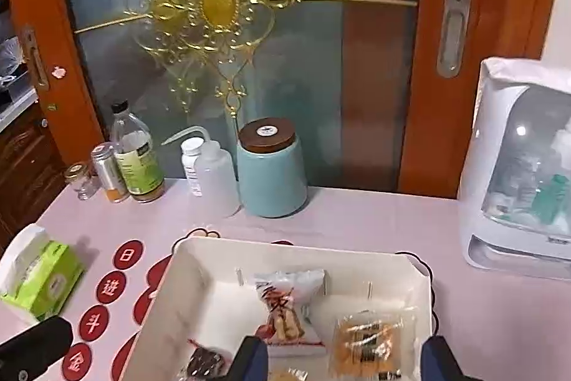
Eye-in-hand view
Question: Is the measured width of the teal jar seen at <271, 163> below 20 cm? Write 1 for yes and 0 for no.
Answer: 1

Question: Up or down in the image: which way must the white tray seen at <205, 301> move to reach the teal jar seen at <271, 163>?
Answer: up

